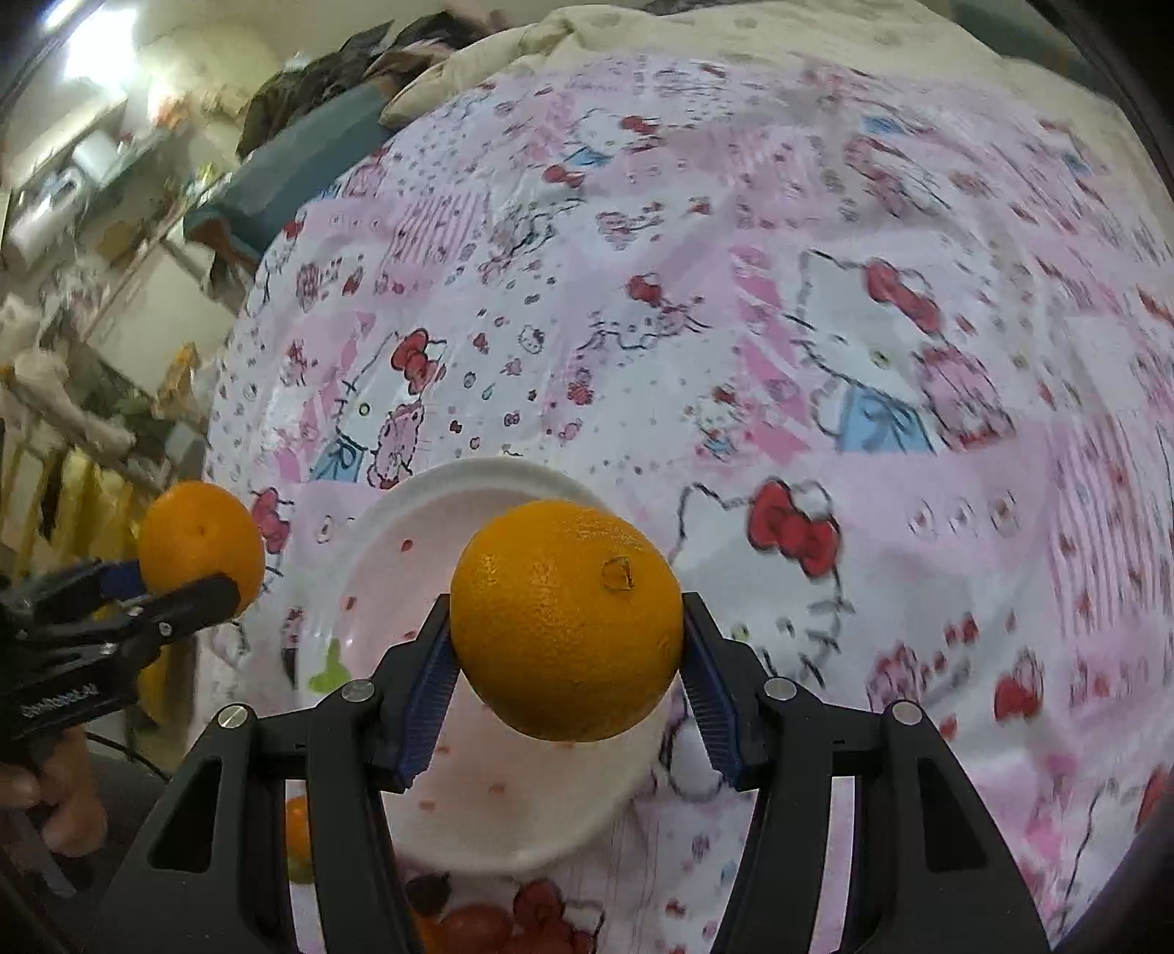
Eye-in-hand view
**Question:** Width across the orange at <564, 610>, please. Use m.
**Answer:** 0.05 m or so.

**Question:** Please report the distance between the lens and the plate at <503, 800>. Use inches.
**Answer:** It's roughly 7 in from the lens.

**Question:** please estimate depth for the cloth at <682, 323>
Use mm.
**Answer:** Around 240 mm.

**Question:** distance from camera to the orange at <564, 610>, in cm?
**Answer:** Roughly 9 cm from the viewpoint.

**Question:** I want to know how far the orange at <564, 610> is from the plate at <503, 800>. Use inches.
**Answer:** About 5 in apart.

